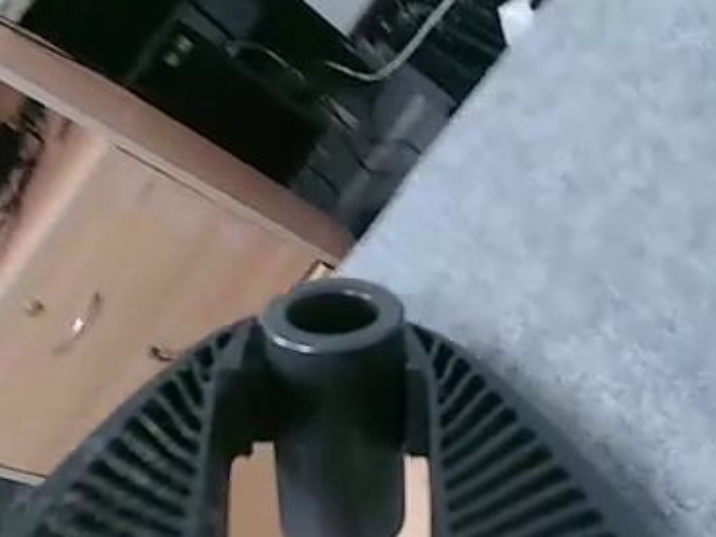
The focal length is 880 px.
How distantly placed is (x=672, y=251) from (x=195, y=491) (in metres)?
0.30

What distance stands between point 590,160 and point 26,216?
3.174ft

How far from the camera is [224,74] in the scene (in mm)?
1507

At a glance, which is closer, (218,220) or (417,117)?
(218,220)

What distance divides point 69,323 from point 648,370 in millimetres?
989

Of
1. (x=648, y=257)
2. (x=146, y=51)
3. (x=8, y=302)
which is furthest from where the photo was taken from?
(x=146, y=51)

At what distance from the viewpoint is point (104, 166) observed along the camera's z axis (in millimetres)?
1107

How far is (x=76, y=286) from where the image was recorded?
1.18 metres

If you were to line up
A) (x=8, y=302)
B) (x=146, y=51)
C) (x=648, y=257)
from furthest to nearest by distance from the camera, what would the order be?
1. (x=146, y=51)
2. (x=8, y=302)
3. (x=648, y=257)

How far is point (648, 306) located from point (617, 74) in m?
0.11

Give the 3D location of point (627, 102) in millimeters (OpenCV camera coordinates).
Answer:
(123, -76, 399)

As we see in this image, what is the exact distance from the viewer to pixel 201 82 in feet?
4.92

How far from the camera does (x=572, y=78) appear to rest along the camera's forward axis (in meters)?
0.43

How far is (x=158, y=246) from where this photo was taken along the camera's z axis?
47.04 inches

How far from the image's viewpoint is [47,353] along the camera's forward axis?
3.986 ft

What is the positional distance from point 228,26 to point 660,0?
1.21 metres

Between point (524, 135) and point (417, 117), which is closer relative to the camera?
point (524, 135)

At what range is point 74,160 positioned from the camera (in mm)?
1149

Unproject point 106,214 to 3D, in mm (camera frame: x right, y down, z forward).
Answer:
(-326, -70, 1148)

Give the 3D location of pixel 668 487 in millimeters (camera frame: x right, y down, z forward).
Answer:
(117, 82, 337)

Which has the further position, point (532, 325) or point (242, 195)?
point (242, 195)

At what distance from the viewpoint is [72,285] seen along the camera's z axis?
3.874 feet

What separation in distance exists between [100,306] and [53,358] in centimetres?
9.7
